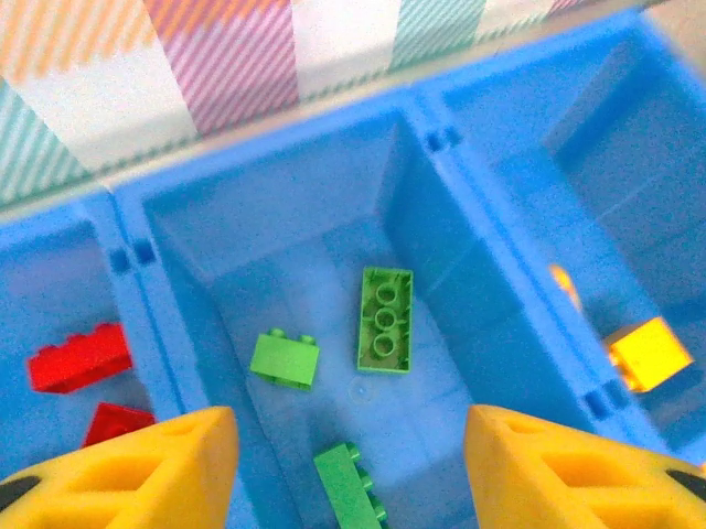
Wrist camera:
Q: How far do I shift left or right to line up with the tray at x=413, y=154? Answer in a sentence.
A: I'd say 3.4 cm right.
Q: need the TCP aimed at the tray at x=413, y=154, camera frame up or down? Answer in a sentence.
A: Camera frame says up.
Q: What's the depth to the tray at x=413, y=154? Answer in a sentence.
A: That's 22.2 cm.
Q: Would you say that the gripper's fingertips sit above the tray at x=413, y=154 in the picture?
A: No.
